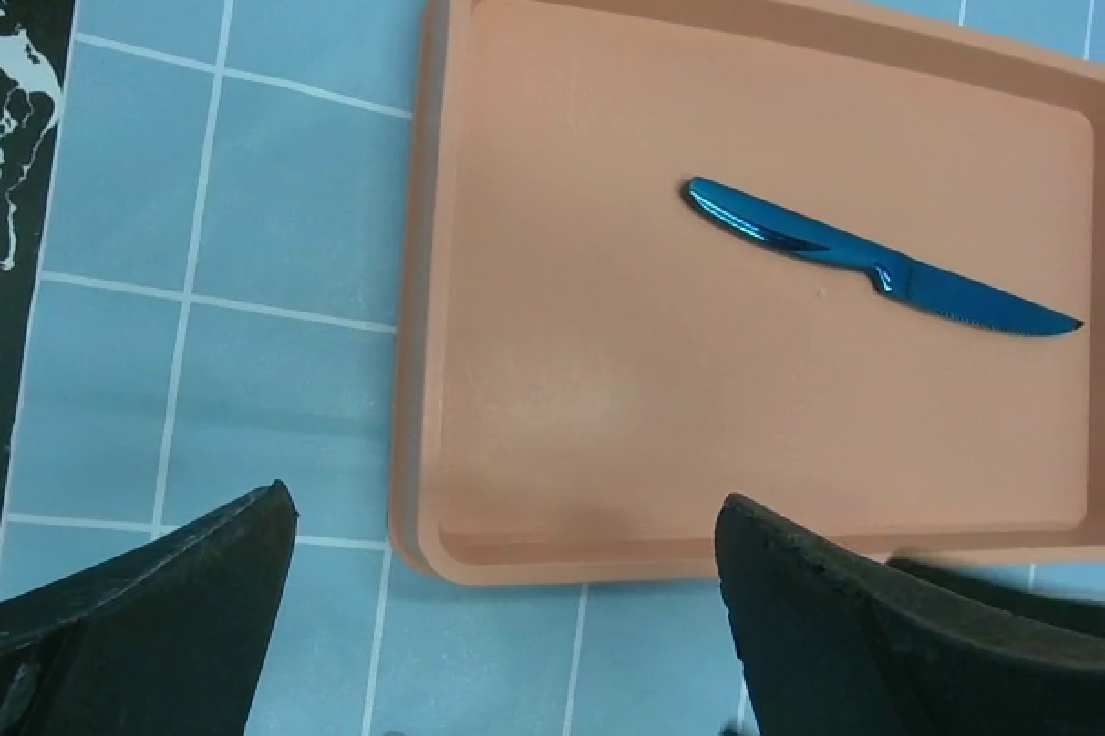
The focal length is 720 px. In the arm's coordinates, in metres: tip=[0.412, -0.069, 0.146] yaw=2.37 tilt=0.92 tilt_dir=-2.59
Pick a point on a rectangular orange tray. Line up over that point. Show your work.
Rectangular orange tray: pixel (617, 365)
Spot straight below the gripper: (422, 477)
Offset right in the image ≈ 0.079 m
Offset up in the image ≈ 0.041 m
Image right, in the arm's axes = (cos(yaw), sin(yaw)) = (cos(2.37), sin(2.37)) = (-0.717, 0.697)
Image up, in the arm's axes = (-sin(yaw), cos(yaw)) = (-0.697, -0.717)
Move = offset right * image right + offset up * image up = 0.079 * (-0.717, 0.697) + 0.041 * (-0.697, -0.717) = (-0.085, 0.026) m
New position = tip + move = (0.412, -0.069) + (-0.085, 0.026) = (0.327, -0.043) m
Length of the move = sqrt((-0.085)^2 + 0.026^2) = 0.089 m
Lined up already (within 0.02 m)? 0.089 >= 0.02, so no
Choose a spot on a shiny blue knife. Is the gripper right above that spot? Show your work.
Shiny blue knife: pixel (905, 279)
Spot straight below the gripper: (422, 477)
Offset right in the image ≈ 0.214 m
Offset up in the image ≈ 0.081 m
Image right, in the arm's axes = (cos(yaw), sin(yaw)) = (cos(2.37), sin(2.37)) = (-0.717, 0.697)
Image up, in the arm's axes = (-sin(yaw), cos(yaw)) = (-0.697, -0.717)
Move = offset right * image right + offset up * image up = 0.214 * (-0.717, 0.697) + 0.081 * (-0.697, -0.717) = (-0.210, 0.091) m
New position = tip + move = (0.412, -0.069) + (-0.210, 0.091) = (0.202, 0.022) m
Length of the move = sqrt((-0.210)^2 + 0.091^2) = 0.229 m
Lined up (within 0.02 m)? 0.229 >= 0.02, so no
